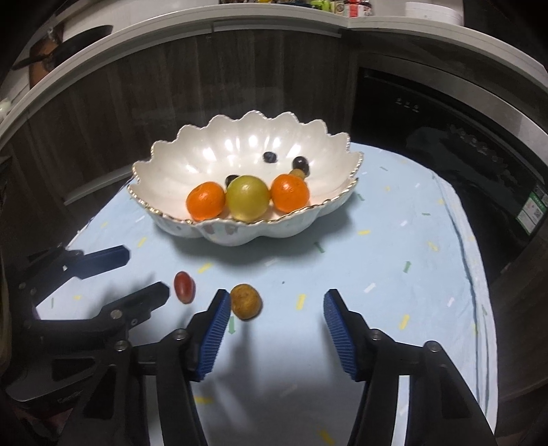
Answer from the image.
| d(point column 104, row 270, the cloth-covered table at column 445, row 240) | 0.366 metres |
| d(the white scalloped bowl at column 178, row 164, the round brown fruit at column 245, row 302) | 0.243 metres |
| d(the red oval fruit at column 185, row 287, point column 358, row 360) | 0.152 metres |
